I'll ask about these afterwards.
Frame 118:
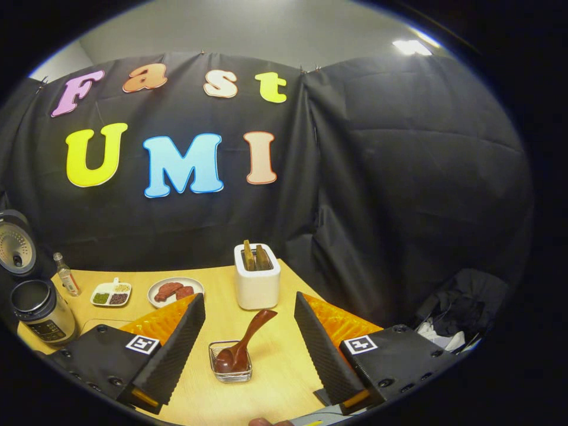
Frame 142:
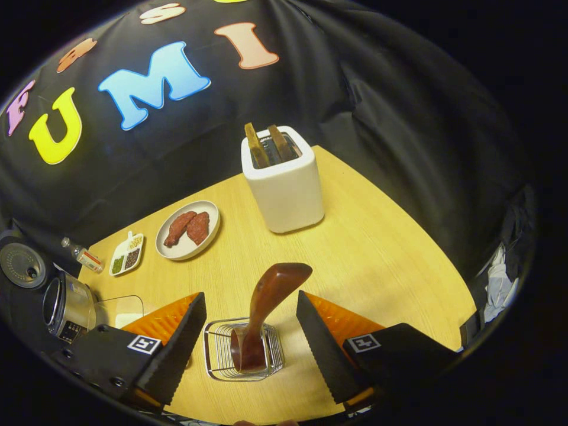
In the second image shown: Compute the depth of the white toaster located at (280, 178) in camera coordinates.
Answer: 27.8 cm
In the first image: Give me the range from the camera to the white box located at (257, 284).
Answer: 47.7 cm
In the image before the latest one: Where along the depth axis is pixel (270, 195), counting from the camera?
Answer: 99.1 cm
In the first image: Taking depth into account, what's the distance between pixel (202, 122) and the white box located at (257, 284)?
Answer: 82.3 cm
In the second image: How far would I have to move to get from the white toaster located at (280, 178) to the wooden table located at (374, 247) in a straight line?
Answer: 20.5 cm
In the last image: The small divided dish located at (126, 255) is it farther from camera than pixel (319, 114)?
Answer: No
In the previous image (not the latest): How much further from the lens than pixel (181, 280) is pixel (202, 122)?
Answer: 16.5 cm
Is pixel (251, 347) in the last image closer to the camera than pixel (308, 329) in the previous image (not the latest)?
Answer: No
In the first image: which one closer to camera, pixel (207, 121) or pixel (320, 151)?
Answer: Pixel (207, 121)
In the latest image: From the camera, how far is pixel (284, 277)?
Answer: 10.6 cm
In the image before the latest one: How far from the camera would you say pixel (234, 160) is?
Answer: 86.7 cm
